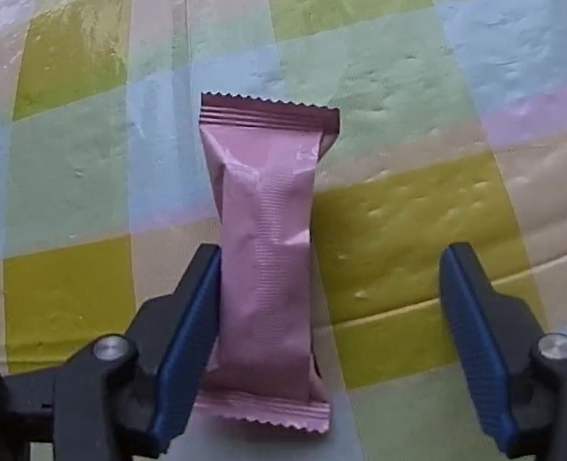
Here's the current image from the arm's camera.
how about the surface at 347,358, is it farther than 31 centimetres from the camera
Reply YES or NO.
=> NO
